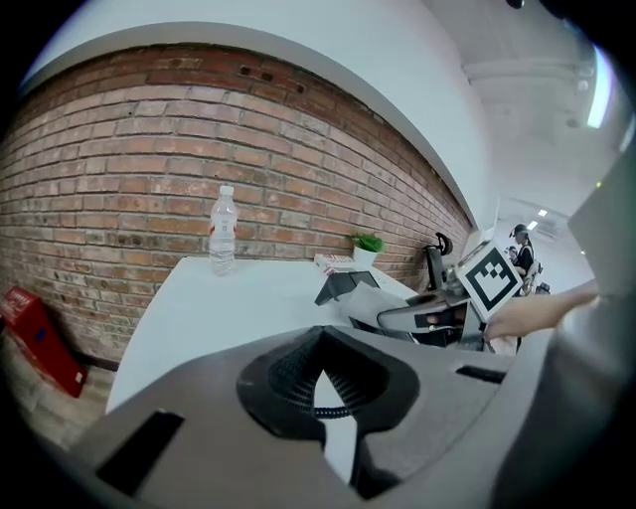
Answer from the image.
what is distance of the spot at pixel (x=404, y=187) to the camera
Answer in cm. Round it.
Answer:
Roughly 75 cm from the viewpoint.
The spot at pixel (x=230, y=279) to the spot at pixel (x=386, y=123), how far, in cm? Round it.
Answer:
~91 cm
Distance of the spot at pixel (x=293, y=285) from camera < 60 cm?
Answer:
Yes
